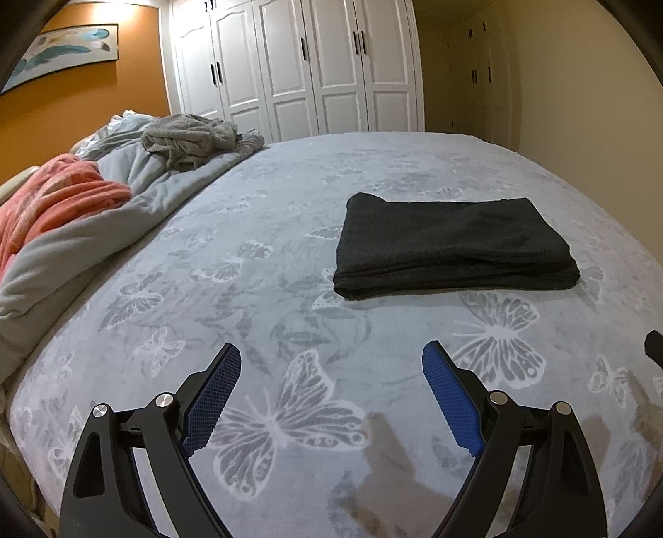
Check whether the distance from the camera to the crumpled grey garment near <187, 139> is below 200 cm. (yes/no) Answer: yes
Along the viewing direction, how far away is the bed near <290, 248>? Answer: The camera depth at the bed near <290, 248> is 36.1 cm.
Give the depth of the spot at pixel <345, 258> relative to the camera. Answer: The z-distance from the camera to the spot at pixel <345, 258> is 26.7 cm.
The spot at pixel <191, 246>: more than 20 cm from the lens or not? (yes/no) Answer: yes
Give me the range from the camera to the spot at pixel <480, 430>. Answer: Looking through the camera, the spot at pixel <480, 430> is about 6.0 cm away.
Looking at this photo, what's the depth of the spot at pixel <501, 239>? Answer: The camera depth at the spot at pixel <501, 239> is 25.8 cm.
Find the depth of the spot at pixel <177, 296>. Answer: From the lens, the spot at pixel <177, 296> is about 30.2 cm away.
